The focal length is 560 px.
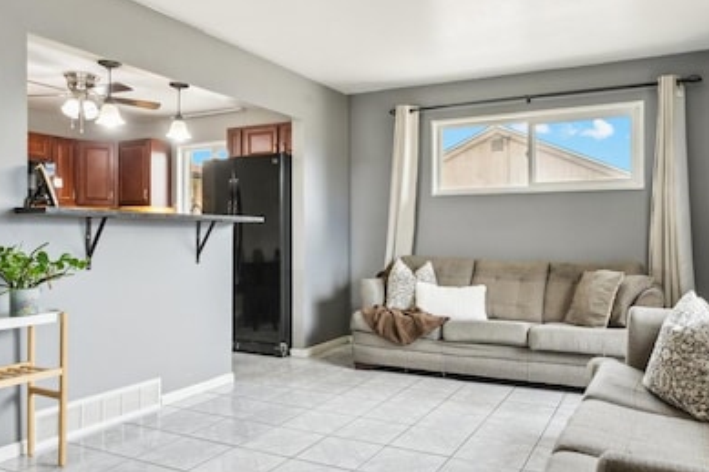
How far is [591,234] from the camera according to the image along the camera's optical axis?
4645mm

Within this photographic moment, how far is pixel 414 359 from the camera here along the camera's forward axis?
177 inches

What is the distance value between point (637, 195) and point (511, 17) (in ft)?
6.23

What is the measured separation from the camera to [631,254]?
4497mm

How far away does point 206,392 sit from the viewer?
3.97m

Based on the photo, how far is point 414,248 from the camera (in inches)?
213

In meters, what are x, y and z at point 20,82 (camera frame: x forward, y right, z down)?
(2.87, -1.64, -0.76)

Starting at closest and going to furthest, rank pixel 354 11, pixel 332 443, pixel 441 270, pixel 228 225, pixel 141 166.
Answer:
pixel 332 443 < pixel 354 11 < pixel 228 225 < pixel 441 270 < pixel 141 166

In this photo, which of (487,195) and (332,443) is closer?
(332,443)

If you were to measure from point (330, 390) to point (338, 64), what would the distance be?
2.65m

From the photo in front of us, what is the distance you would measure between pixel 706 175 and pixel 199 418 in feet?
13.4

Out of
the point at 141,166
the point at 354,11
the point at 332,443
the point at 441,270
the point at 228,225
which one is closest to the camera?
the point at 332,443

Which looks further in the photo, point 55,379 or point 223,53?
point 223,53

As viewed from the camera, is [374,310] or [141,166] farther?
[141,166]

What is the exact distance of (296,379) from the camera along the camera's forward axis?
14.2ft

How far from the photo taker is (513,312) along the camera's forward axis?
181 inches

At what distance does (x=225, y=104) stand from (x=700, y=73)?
4.28 metres

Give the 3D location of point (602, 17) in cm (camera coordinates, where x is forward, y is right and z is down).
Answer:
(361, 164, -144)

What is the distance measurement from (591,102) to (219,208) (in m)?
3.51

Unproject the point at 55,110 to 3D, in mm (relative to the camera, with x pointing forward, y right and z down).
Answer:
(5850, -3009, -1273)

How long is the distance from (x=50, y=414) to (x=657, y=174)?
174 inches

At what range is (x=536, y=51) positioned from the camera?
14.2 ft

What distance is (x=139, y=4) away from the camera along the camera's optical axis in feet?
11.4
